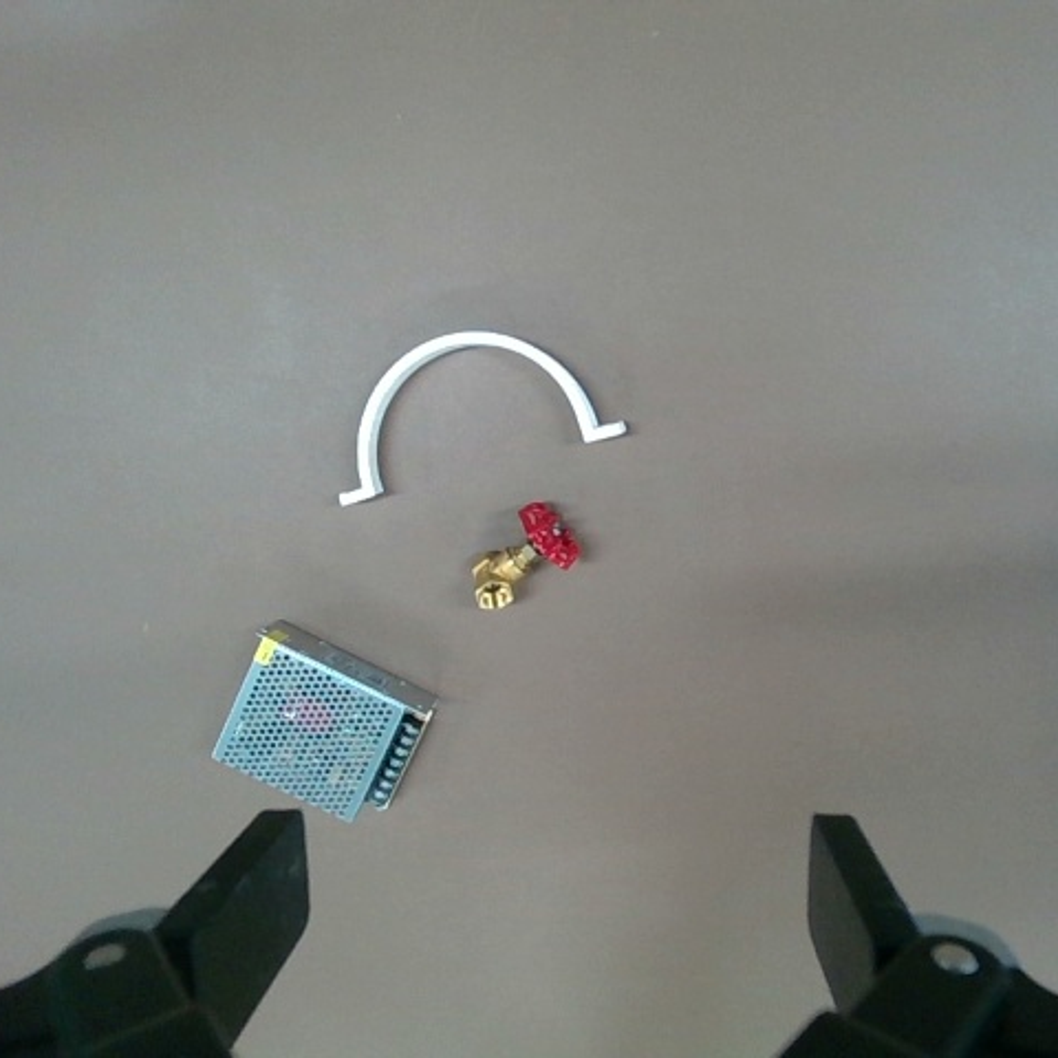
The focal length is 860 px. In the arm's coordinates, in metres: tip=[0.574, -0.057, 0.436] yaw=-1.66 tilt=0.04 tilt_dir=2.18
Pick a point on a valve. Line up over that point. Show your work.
Valve: pixel (552, 541)
Spot straight below the gripper: (615, 556)
Gap right in the image ~ -0.040 m
Gap up in the image ~ 0.016 m
Image right, in the arm's axes = (cos(yaw), sin(yaw)) = (cos(-1.66), sin(-1.66)) = (-0.089, -0.996)
Image up, in the arm's axes = (-sin(yaw), cos(yaw)) = (0.996, -0.089)
Move = gap right * image right + gap up * image up = -0.040 * (-0.089, -0.996) + 0.016 * (0.996, -0.089) = (0.019, 0.038) m
Target = tip + move = (0.574, -0.057) + (0.019, 0.038) = (0.593, -0.019) m
Distance to move = sqrt(0.019**2 + 0.038**2) = 0.042 m
Lined up already (within 0.02 m)? 0.042 >= 0.02, so no
